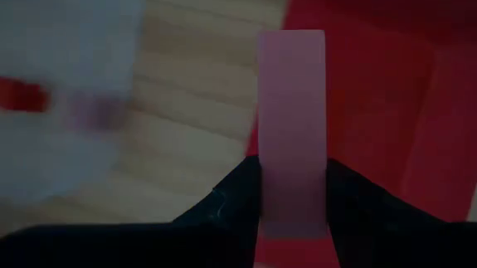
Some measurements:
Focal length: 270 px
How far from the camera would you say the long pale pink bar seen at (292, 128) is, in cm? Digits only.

9.7

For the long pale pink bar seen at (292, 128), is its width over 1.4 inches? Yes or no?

no

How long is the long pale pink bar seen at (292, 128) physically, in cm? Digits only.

7.7

